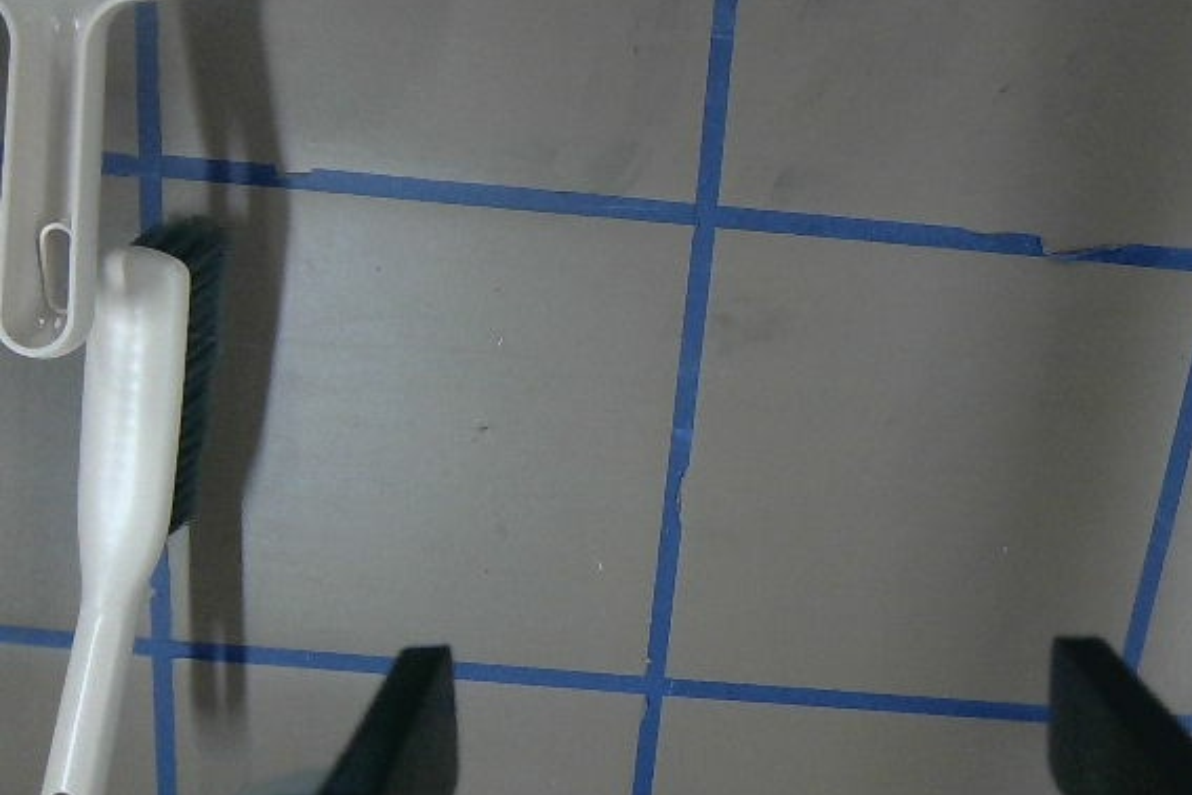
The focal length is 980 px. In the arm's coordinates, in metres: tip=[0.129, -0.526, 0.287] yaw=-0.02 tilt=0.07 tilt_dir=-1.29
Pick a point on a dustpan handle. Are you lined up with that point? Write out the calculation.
Dustpan handle: pixel (57, 38)
Going straight down, the gripper lands at: (694, 332)
Gap right in the picture ≈ -0.228 m
Gap up in the picture ≈ 0.127 m
Picture right, in the arm's axes = (cos(yaw), sin(yaw)) = (cos(-0.02), sin(-0.02)) = (1.000, -0.020)
Picture up, in the arm's axes = (-sin(yaw), cos(yaw)) = (0.020, 1.000)
Move = gap right × picture right + gap up × picture up = -0.228 × (1.000, -0.020) + 0.127 × (0.020, 1.000) = (-0.225, 0.132) m
Target = tip + move = (0.129, -0.526) + (-0.225, 0.132) = (-0.096, -0.394) m
Length of the move = √((-0.225)² + 0.132²) = 0.261 m
Lined up (within 0.02 m)? 0.261 ≥ 0.02, so no
